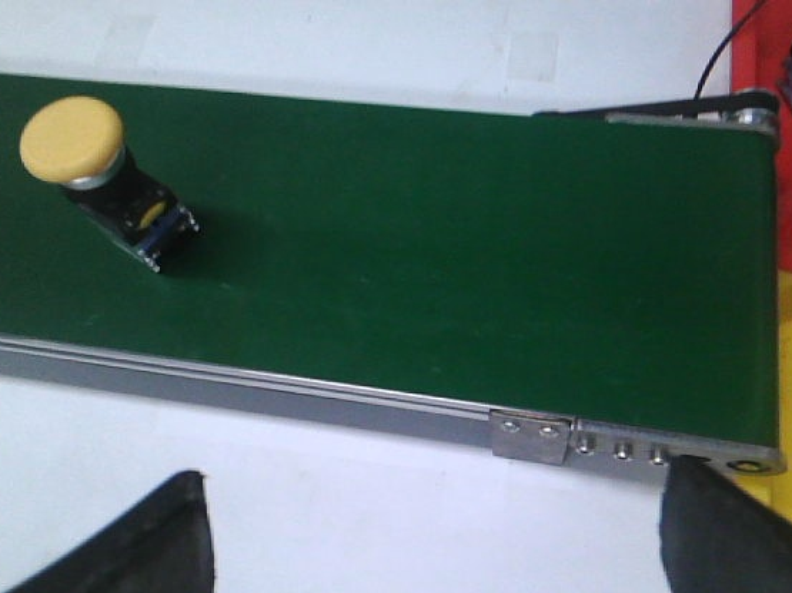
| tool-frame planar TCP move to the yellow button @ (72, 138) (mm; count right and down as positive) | (-134, -44) |
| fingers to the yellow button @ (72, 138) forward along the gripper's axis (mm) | 165 |
